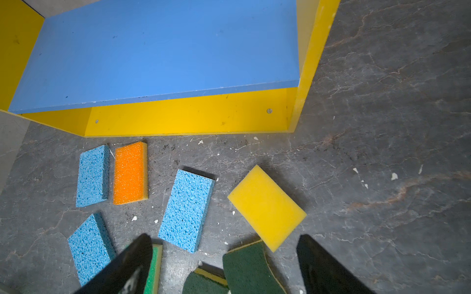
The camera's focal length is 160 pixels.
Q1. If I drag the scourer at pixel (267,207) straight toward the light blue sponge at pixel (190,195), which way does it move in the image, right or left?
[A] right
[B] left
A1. B

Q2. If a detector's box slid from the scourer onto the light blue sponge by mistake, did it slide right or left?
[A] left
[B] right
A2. A

